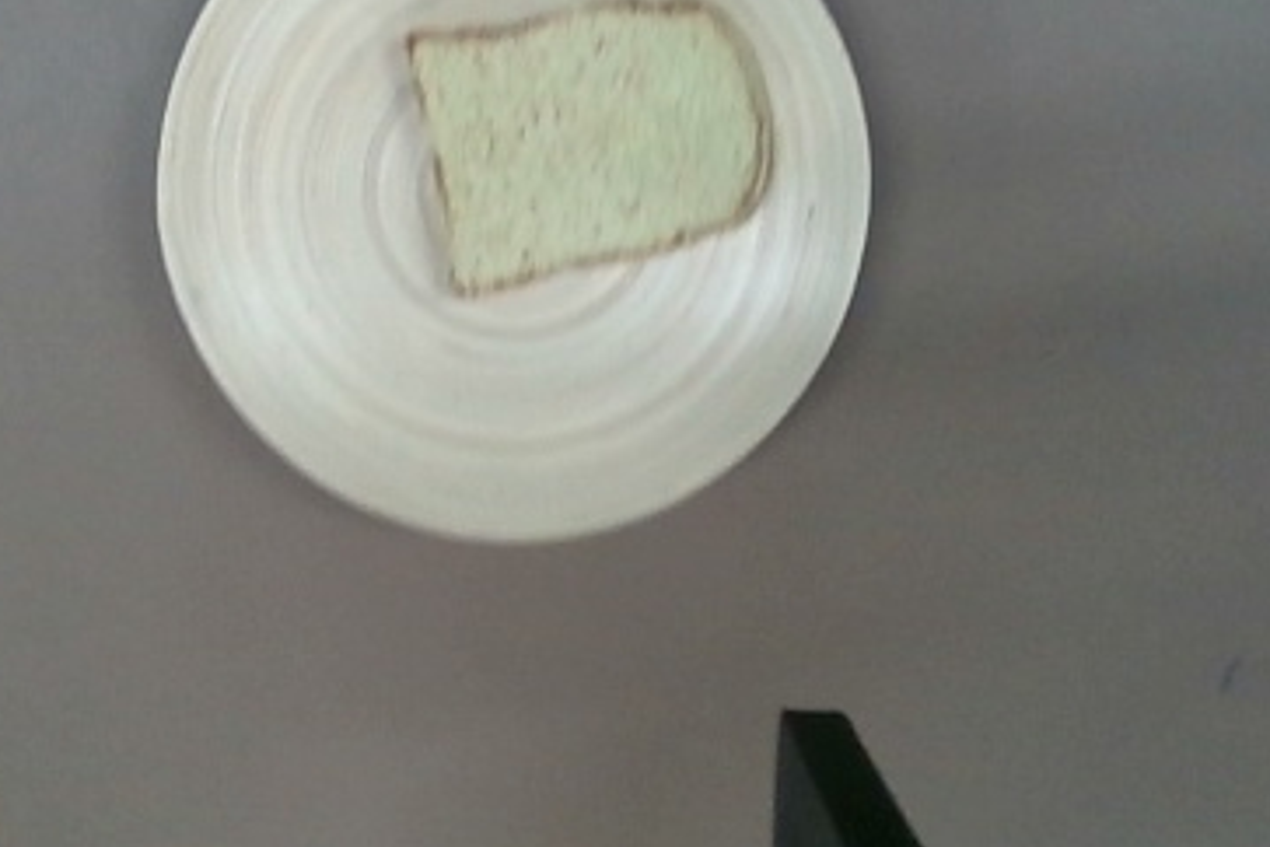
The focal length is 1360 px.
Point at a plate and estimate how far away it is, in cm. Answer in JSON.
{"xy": [565, 404], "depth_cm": 60.3}
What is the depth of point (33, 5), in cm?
60.9
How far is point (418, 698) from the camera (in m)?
0.651
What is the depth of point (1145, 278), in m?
0.608
